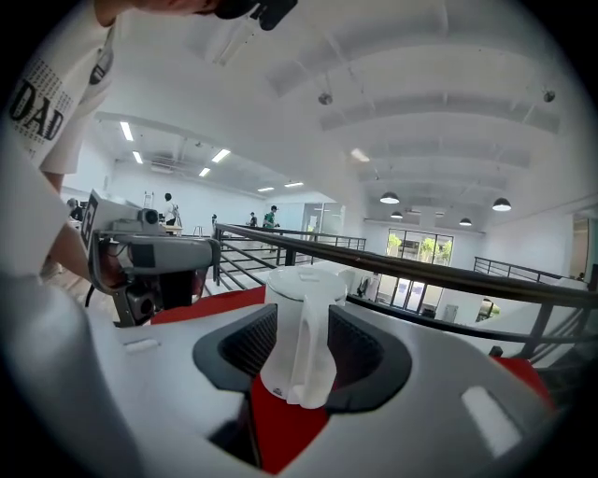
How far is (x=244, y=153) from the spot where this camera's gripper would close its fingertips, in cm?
260.5

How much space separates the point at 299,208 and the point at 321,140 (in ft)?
11.018

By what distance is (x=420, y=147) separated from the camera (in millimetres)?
2810

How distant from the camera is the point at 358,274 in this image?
825.0 centimetres

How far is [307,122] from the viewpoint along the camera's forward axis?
9.237 feet

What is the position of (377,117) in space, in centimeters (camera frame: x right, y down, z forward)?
(170.5, -272.8, 237.3)

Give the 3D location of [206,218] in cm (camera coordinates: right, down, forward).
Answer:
(-492.1, -92.9, 634.7)

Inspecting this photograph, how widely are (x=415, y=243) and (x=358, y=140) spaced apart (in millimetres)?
6282

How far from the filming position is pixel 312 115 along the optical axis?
282.2cm

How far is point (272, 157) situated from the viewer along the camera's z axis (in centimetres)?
243.7

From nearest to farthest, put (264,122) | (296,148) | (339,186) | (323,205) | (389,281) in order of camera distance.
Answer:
1. (264,122)
2. (296,148)
3. (339,186)
4. (323,205)
5. (389,281)

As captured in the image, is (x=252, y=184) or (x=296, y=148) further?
(x=252, y=184)

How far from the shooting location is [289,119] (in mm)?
2430

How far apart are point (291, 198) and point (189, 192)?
5022mm

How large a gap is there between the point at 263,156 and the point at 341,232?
428.1 cm

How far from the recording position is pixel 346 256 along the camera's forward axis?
0.664m

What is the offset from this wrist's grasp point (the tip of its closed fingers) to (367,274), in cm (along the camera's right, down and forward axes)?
(396.9, 221.7, 787.3)

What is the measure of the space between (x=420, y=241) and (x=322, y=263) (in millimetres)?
6064

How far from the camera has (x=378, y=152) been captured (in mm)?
3723

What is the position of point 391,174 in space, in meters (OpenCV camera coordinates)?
(3.392, -2.426, 4.614)

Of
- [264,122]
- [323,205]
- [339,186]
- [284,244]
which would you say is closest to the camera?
[284,244]

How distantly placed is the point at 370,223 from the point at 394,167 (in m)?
3.783

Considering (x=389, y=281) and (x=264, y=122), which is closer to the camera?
(x=264, y=122)

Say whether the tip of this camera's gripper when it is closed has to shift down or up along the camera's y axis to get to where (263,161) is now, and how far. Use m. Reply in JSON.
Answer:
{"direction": "up", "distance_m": 1.440}

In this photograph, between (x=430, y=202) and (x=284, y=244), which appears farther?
(x=430, y=202)

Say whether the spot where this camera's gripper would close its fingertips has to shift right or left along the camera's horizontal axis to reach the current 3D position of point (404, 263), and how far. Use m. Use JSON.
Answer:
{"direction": "right", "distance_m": 0.422}

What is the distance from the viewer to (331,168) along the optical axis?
12.941ft
